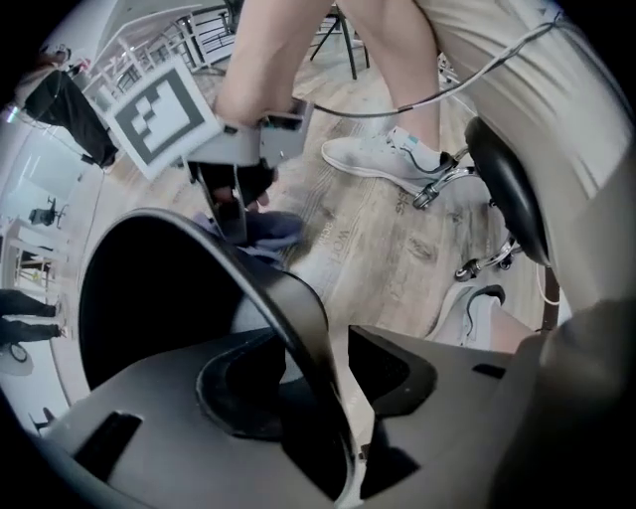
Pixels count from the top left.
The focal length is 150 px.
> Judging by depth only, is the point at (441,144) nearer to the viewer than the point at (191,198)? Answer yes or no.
Yes.
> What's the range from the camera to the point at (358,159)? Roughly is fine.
31 centimeters from the camera.
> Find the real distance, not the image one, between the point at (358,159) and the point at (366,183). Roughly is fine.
My estimate is 6 centimeters.
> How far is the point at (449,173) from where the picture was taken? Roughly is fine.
The point at (449,173) sits about 23 centimeters away.
